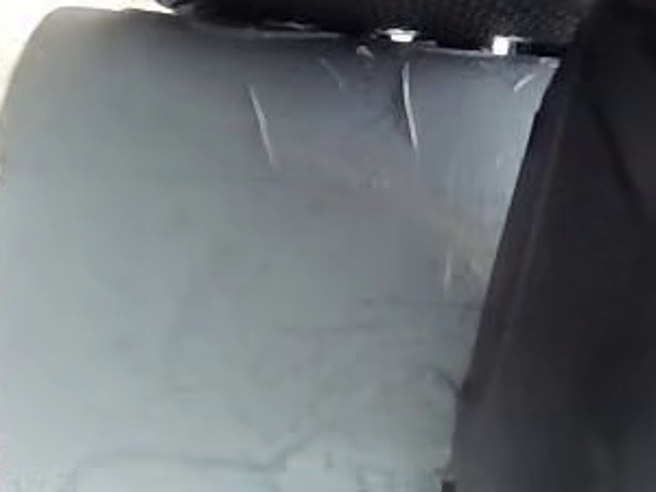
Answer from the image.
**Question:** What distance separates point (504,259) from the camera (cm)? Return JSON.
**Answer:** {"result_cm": 6.5}

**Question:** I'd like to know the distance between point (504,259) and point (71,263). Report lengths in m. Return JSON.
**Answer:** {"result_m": 0.047}

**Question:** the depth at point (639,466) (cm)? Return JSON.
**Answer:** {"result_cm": 5.4}

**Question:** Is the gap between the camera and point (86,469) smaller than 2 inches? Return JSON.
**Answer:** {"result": false}

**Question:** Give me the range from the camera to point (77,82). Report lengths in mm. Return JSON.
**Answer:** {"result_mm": 80}

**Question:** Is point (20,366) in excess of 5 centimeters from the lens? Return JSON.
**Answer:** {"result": true}

